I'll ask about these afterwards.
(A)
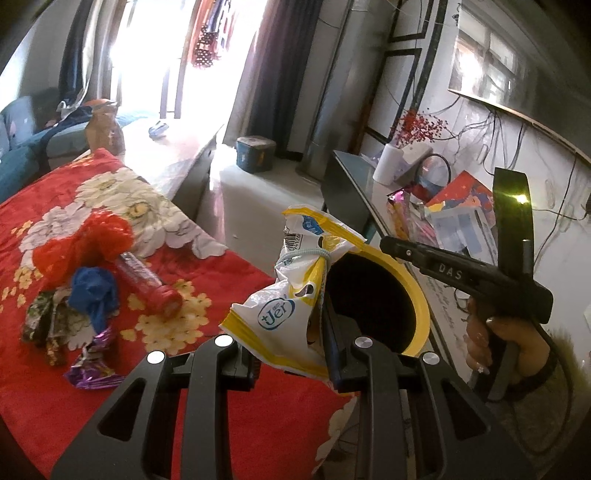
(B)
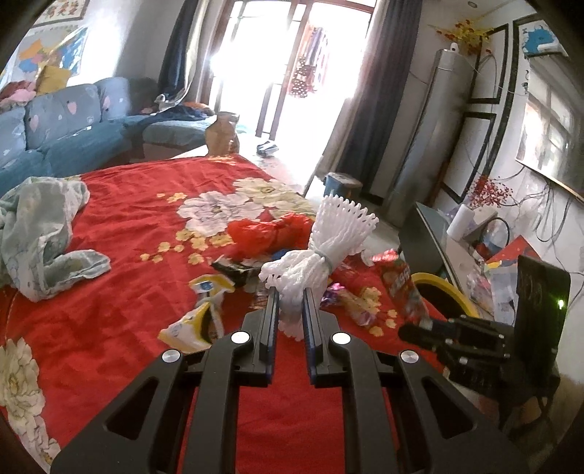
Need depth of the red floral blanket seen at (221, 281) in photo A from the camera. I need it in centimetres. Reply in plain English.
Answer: Looking through the camera, the red floral blanket seen at (221, 281) in photo A is about 24.0 centimeters away.
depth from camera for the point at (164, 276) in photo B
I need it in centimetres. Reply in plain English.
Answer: Looking through the camera, the point at (164, 276) in photo B is about 24.9 centimeters away.
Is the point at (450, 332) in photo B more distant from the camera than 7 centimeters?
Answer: Yes
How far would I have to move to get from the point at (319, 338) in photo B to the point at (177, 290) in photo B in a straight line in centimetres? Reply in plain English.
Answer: The point at (319, 338) in photo B and the point at (177, 290) in photo B sit about 22.1 centimeters from each other.
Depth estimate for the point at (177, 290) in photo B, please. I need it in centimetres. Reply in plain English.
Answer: The point at (177, 290) in photo B appears at a camera distance of 24.0 centimeters.
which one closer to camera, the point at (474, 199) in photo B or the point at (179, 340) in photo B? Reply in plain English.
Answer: Looking at the point at (474, 199) in photo B and the point at (179, 340) in photo B, what sits nearer the lens is the point at (179, 340) in photo B.
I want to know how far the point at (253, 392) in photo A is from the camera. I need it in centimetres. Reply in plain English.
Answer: Measured from the camera, the point at (253, 392) in photo A is 15.7 centimeters away.
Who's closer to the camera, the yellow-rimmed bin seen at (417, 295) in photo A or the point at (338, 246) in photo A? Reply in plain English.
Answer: When the yellow-rimmed bin seen at (417, 295) in photo A and the point at (338, 246) in photo A are compared by distance to the camera, the closer is the point at (338, 246) in photo A.
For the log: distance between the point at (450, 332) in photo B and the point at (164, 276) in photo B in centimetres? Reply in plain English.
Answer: In the real scene, the point at (450, 332) in photo B and the point at (164, 276) in photo B are separated by 32.1 centimeters, point to point.
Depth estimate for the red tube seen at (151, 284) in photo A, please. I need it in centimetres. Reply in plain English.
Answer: The range from the camera to the red tube seen at (151, 284) in photo A is 18.4 centimeters.
